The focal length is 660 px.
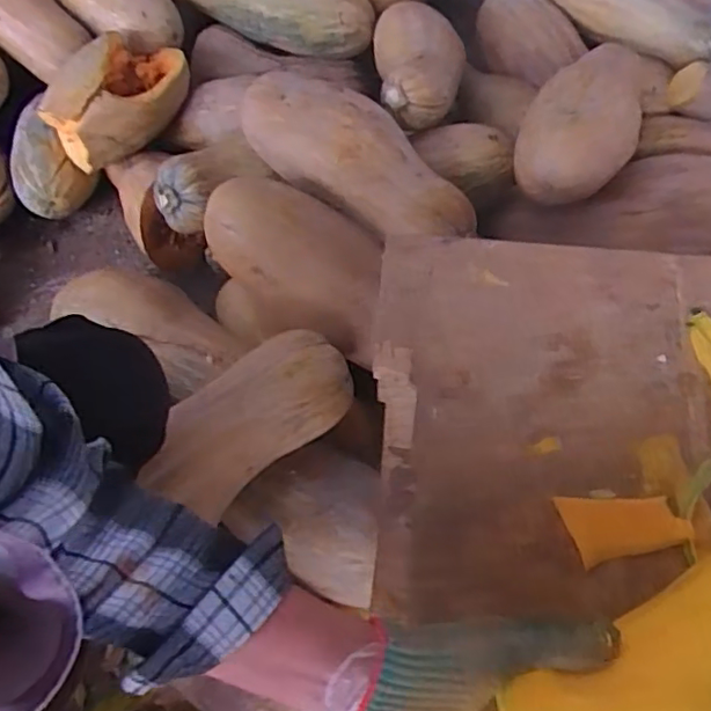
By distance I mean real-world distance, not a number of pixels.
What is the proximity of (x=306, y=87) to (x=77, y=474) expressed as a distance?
1.888ft

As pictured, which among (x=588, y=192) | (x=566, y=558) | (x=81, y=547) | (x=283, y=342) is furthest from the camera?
(x=588, y=192)

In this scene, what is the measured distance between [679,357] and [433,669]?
0.30 meters

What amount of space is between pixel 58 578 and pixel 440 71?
70.5cm

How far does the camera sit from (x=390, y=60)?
864 mm

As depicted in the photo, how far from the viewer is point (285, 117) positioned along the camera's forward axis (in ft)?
2.52

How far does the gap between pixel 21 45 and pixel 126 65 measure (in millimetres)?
151

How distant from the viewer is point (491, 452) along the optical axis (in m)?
0.47

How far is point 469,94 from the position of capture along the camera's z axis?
0.94 meters

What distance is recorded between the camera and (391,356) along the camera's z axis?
50.5cm

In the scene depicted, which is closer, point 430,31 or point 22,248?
point 430,31

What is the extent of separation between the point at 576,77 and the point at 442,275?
0.40 meters

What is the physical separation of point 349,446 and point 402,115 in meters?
0.40

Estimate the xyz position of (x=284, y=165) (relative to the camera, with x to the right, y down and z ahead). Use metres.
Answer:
(-0.085, -0.228, 0.789)

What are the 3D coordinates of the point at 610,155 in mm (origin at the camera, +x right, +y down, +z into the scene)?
(286, -224, 737)

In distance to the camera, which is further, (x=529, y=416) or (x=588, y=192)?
(x=588, y=192)

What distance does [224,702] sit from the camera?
594mm

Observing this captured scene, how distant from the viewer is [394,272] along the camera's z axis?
52.6 cm

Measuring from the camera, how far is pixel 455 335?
19.89 inches

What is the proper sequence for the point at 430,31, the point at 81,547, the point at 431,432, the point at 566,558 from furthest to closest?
the point at 430,31 > the point at 431,432 > the point at 566,558 > the point at 81,547

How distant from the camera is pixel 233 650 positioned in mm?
350

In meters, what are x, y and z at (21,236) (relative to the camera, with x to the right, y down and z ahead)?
(-0.507, -0.180, 1.004)
